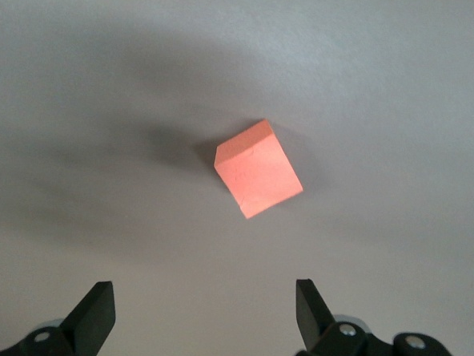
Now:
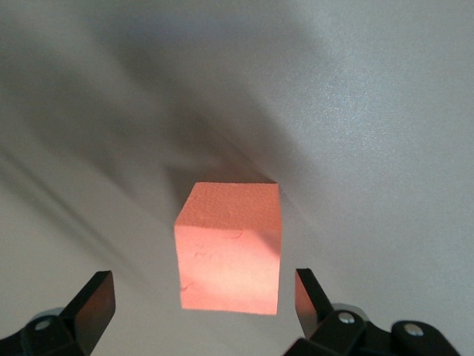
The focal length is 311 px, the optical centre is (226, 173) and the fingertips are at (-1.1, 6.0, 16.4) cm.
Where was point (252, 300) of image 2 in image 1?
[284, 188]
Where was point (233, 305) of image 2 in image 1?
[275, 197]
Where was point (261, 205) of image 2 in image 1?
[258, 131]
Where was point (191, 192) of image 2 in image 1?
[216, 151]
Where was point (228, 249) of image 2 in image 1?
[251, 163]
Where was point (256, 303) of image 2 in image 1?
[287, 188]
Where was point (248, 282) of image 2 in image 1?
[275, 178]
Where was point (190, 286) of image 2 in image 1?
[244, 200]
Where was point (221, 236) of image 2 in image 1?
[243, 157]
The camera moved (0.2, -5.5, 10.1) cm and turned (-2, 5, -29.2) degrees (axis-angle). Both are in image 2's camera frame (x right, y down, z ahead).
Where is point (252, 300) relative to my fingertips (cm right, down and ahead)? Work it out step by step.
In image 1: (284, 188)
Lens distortion: small
With the camera's turn undone = (284, 188) rotated by (2, -5, 29.2) degrees = (246, 197)
Shift in y = 197 - 300 = -103 px
Pixels from centre = 197 - 173 = 24 px
Depth = (focal length * move down - pixels from centre * move ahead) / shift = (311 * (-5.5) - 24 * 10.1) / (-103) = (-1710.5 - 242.4) / (-103) = -1952.9 / (-103) = 19.0 cm
Right of the camera = (x - centre x) * depth / focal length = (252 - 226) * 19.0 / 311 = 1.6 cm
Down from the camera = (y - centre y) * depth / focal length = (300 - 173) * 19.0 / 311 = 7.8 cm
Offset = (right, down, depth) - fingertips = (1.6, 7.8, 19.0) - (-1.1, 6.0, 16.4) = (2.7, 1.8, 2.6) cm
Is that point where the fingertips would close? no
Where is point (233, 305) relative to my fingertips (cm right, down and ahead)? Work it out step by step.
In image 1: (275, 197)
Lens distortion: small
With the camera's turn undone = (275, 197) rotated by (2, -5, 29.2) degrees = (234, 200)
Shift in y = 200 - 305 = -105 px
Pixels from centre = 200 - 173 = 27 px
Depth = (focal length * move down - pixels from centre * move ahead) / shift = (311 * (-5.5) - 27 * 10.1) / (-105) = (-1710.5 - 272.7) / (-105) = -1983.2 / (-105) = 18.9 cm
Right of the camera = (x - centre x) * depth / focal length = (233 - 226) * 18.9 / 311 = 0.4 cm
Down from the camera = (y - centre y) * depth / focal length = (305 - 173) * 18.9 / 311 = 8.0 cm
Offset = (right, down, depth) - fingertips = (0.4, 8.0, 18.9) - (-1.1, 6.0, 16.4) = (1.5, 2.0, 2.5) cm
Is that point where the fingertips would close? no
